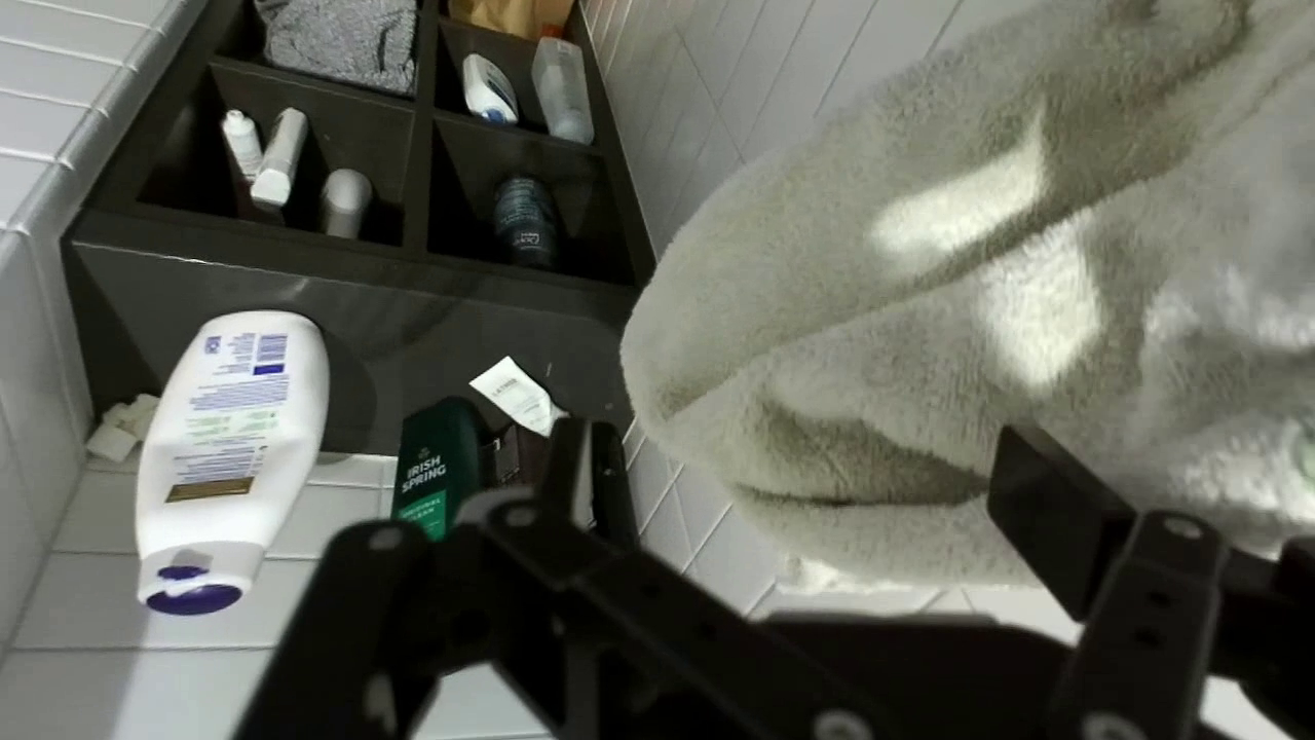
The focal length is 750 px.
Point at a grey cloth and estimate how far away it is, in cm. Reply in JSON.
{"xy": [340, 39], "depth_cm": 84.8}
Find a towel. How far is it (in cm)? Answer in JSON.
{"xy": [851, 294], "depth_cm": 22.4}
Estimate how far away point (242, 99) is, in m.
0.733
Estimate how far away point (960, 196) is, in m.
0.208
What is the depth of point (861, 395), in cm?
18.9
